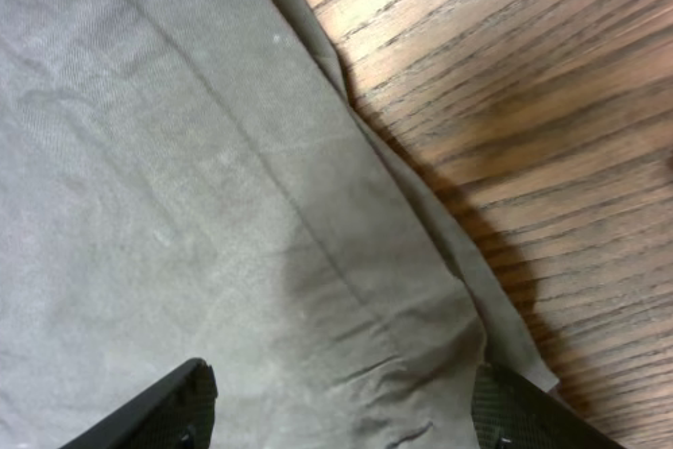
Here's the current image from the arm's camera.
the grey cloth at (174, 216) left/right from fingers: 6.0 cm to the left.
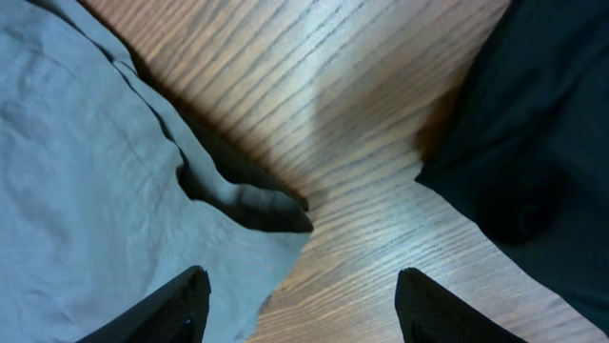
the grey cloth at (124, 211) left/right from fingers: 14.6 cm to the left.
